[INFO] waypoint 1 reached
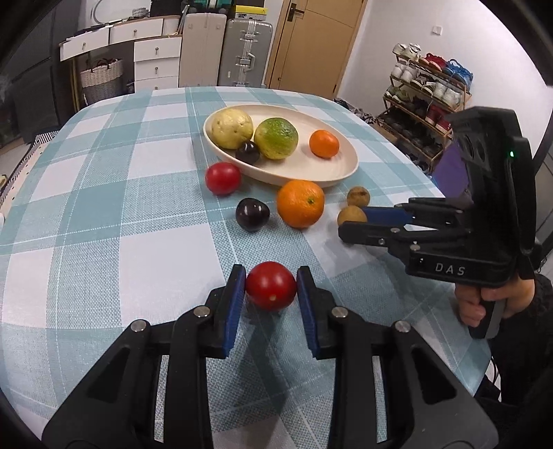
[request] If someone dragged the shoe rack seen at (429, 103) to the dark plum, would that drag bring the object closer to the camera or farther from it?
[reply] closer
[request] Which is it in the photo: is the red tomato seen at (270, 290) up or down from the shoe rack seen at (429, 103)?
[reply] down
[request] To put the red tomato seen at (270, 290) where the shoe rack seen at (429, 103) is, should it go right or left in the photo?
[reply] right
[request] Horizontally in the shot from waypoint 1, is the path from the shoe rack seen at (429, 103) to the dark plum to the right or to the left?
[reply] left
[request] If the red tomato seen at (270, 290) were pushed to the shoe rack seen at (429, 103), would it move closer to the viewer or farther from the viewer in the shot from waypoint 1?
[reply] farther
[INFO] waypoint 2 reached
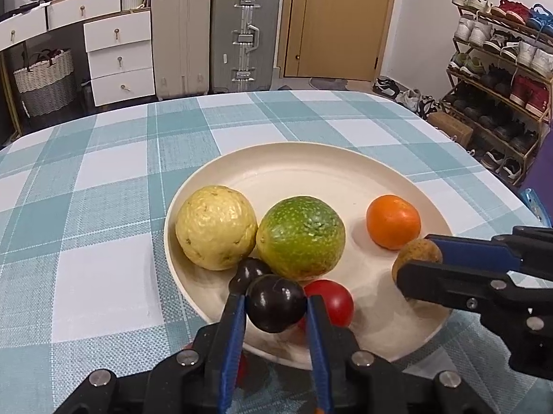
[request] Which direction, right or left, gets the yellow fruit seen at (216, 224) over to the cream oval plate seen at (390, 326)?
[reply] right
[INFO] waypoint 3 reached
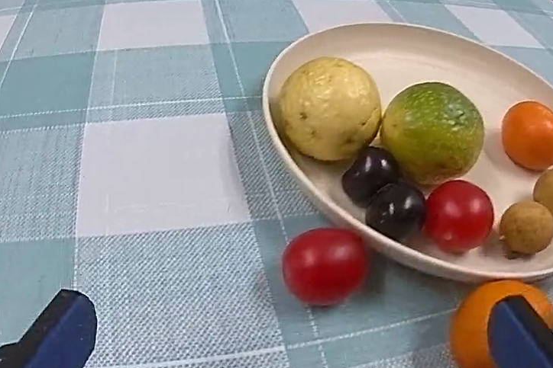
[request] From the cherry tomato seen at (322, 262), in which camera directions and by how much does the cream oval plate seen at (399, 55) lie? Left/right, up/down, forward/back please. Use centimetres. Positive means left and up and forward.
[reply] -6.1, 10.5, 14.2
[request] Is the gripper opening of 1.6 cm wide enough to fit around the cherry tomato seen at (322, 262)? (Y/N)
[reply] N
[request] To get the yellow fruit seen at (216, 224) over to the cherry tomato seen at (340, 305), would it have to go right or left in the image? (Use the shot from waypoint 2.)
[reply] right
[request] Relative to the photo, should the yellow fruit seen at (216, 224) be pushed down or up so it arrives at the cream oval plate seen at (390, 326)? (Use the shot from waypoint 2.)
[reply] down
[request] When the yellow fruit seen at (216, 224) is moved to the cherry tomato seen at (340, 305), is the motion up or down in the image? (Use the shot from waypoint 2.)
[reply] down
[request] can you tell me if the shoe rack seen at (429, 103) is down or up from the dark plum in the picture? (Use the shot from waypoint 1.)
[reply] up
